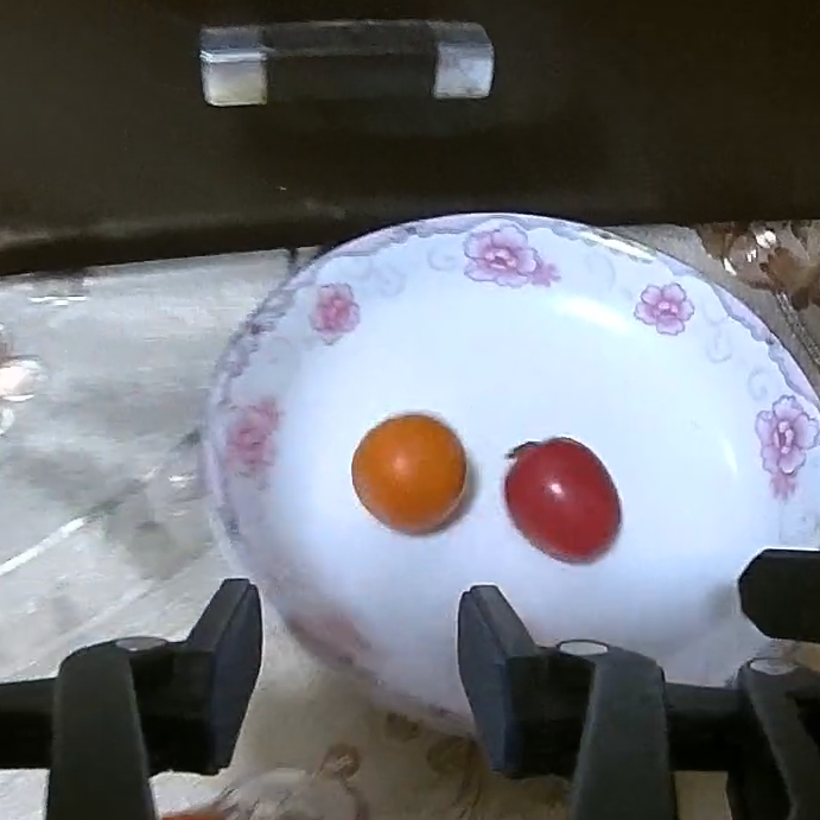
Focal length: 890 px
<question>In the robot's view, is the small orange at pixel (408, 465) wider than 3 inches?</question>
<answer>no</answer>
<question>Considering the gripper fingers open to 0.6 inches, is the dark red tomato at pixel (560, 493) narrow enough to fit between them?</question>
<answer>no</answer>
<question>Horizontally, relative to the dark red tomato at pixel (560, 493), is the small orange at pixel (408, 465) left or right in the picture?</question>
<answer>left</answer>
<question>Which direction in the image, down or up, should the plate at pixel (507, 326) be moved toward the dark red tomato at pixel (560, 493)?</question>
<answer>down</answer>
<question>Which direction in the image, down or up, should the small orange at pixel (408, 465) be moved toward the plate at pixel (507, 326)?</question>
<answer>up</answer>
